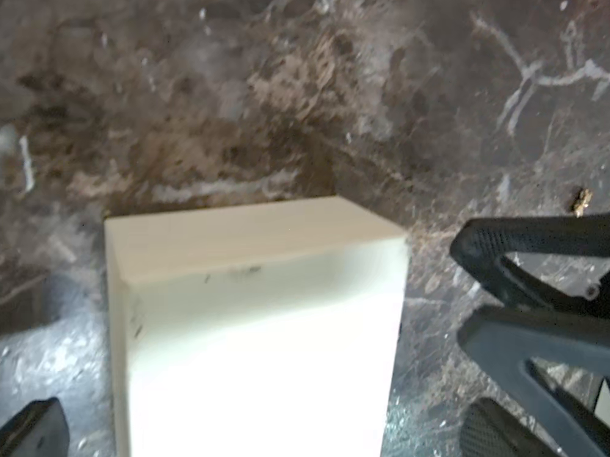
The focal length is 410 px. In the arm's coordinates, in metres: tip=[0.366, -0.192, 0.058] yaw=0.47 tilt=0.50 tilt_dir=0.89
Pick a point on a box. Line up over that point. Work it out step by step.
Box: pixel (251, 363)
Going straight down, the gripper lands at: (243, 395)
Gap right in the image ≈ 0.002 m
Gap up in the image ≈ 0.008 m
Image right, in the arm's axes = (cos(yaw), sin(yaw)) = (cos(0.47), sin(0.47)) = (0.892, 0.453)
Image up, in the arm's axes = (-sin(yaw), cos(yaw)) = (-0.453, 0.892)
Move = gap right × image right + gap up × image up = 0.002 × (0.892, 0.453) + 0.008 × (-0.453, 0.892) = (-0.002, 0.008) m
Target = tip + move = (0.366, -0.192) + (-0.002, 0.008) = (0.364, -0.184) m
Distance to move = √((-0.002)² + 0.008²) = 0.008 m
Lined up before the move (within 0.02 m)? 0.008 < 0.02, so yes
